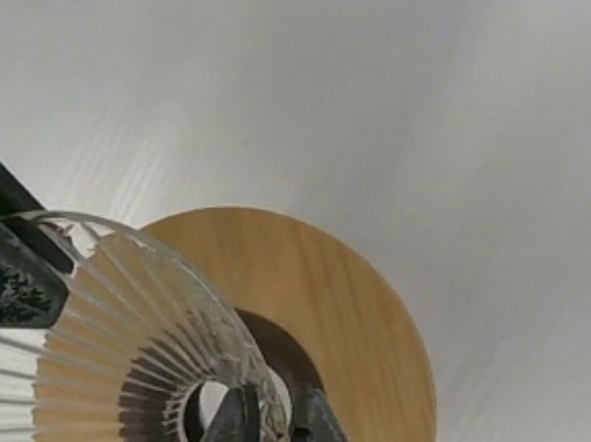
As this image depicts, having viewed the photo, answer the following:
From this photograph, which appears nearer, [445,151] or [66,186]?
[445,151]

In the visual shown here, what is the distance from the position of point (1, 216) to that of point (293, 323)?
98 millimetres

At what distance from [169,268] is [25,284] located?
0.129ft

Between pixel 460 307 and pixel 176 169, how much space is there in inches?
5.87

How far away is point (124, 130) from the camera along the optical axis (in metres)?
0.401

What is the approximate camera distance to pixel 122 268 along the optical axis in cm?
18.0

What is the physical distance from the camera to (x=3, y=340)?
0.196 m

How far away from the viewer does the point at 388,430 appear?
21.5cm

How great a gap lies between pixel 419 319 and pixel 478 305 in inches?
1.06

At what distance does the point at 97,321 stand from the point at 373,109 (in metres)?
0.212

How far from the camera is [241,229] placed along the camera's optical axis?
0.231 m

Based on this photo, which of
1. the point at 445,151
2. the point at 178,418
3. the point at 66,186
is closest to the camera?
the point at 178,418

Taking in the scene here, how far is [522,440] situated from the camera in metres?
0.342

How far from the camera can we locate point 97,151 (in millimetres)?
403

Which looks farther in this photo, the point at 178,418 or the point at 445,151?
the point at 445,151

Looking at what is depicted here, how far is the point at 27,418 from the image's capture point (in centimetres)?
20.4

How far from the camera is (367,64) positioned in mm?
376

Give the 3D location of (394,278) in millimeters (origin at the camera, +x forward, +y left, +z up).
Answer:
(362, -45, -26)

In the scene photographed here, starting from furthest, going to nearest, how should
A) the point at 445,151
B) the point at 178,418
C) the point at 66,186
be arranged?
the point at 66,186, the point at 445,151, the point at 178,418

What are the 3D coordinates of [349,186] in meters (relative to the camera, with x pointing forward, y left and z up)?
(0.372, -0.025, 0.015)

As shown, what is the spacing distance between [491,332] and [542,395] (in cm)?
3.5

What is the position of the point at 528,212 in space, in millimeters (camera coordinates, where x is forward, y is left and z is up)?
(352, -101, 3)
